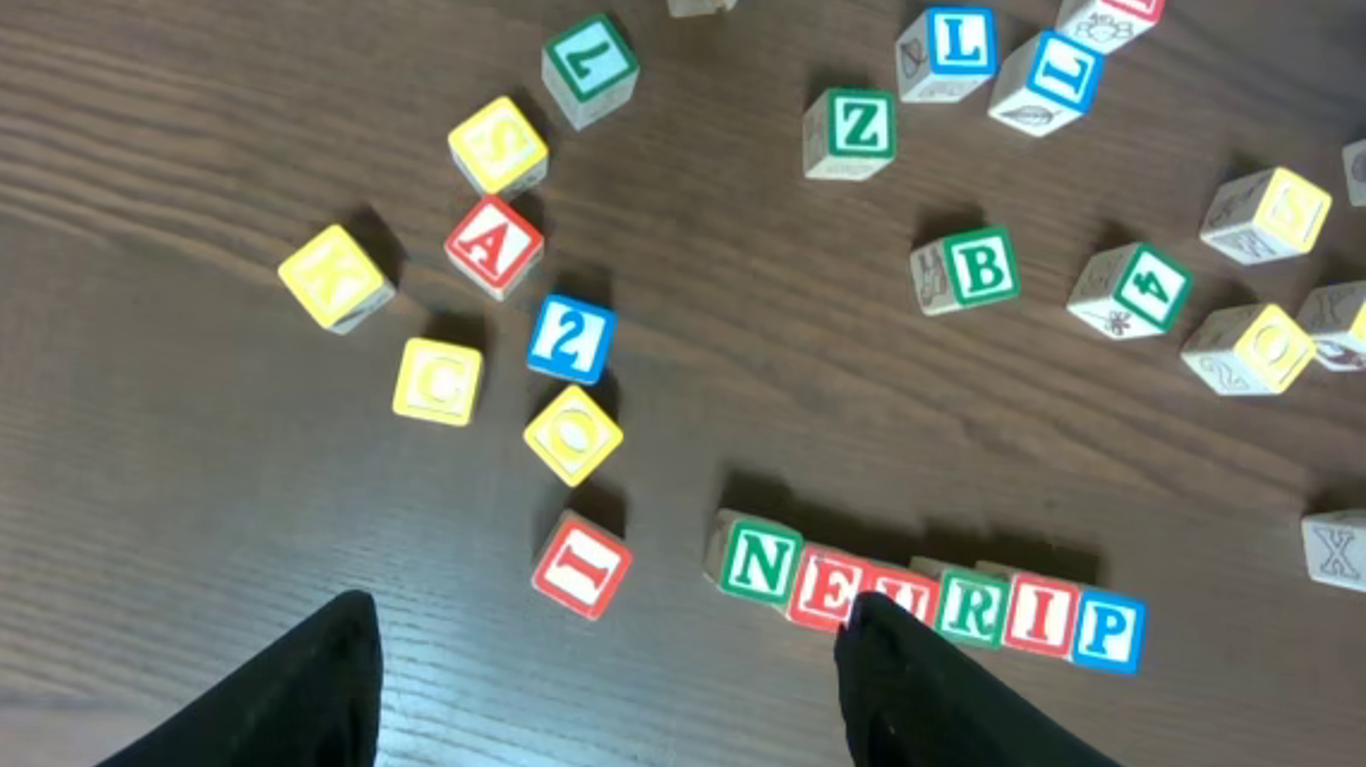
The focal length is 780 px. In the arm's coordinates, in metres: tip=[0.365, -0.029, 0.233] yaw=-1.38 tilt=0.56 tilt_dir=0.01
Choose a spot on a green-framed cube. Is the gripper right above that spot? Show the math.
Green-framed cube: at (590, 70)
Spot straight below the gripper: (538, 492)
Error right in the image ≈ 0.017 m
Error up in the image ≈ 0.173 m
Image right, in the arm's axes = (cos(yaw), sin(yaw)) = (cos(-1.38), sin(-1.38)) = (0.190, -0.982)
Image up, in the arm's axes = (-sin(yaw), cos(yaw)) = (0.982, 0.190)
Move = error right × image right + error up × image up = 0.017 × (0.190, -0.982) + 0.173 × (0.982, 0.190) = (0.173, 0.016) m
Goal = tip + move = (0.365, -0.029) + (0.173, 0.016) = (0.538, -0.013) m
Distance to move = √(0.173² + 0.016²) = 0.174 m
Lined up (within 0.02 m)? 0.174 ≥ 0.02, so no
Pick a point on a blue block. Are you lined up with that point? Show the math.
Blue block: at (576, 327)
Spot straight below the gripper: (538, 492)
Error right in the image ≈ 0.013 m
Error up in the image ≈ 0.068 m
Image right, in the arm's axes = (cos(yaw), sin(yaw)) = (cos(-1.38), sin(-1.38)) = (0.190, -0.982)
Image up, in the arm's axes = (-sin(yaw), cos(yaw)) = (0.982, 0.190)
Move = error right × image right + error up × image up = 0.013 × (0.190, -0.982) + 0.068 × (0.982, 0.190) = (0.069, 0.000) m
Goal = tip + move = (0.365, -0.029) + (0.069, 0.000) = (0.434, -0.029) m
Distance to move = √(0.069² + 0.000²) = 0.069 m
Lined up (within 0.02 m)? 0.069 ≥ 0.02, so no
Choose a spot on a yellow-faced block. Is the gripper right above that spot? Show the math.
Yellow-faced block: at (569, 435)
Spot straight below the gripper: (538, 492)
Error right in the image ≈ 0.011 m
Error up in the image ≈ 0.025 m
Image right, in the arm's axes = (cos(yaw), sin(yaw)) = (cos(-1.38), sin(-1.38)) = (0.190, -0.982)
Image up, in the arm's axes = (-sin(yaw), cos(yaw)) = (0.982, 0.190)
Move = error right × image right + error up × image up = 0.011 × (0.190, -0.982) + 0.025 × (0.982, 0.190) = (0.027, -0.006) m
Goal = tip + move = (0.365, -0.029) + (0.027, -0.006) = (0.392, -0.035) m
Distance to move = √(0.027² + (-0.006)²) = 0.028 m
Lined up (within 0.02 m)? 0.028 ≥ 0.02, so no
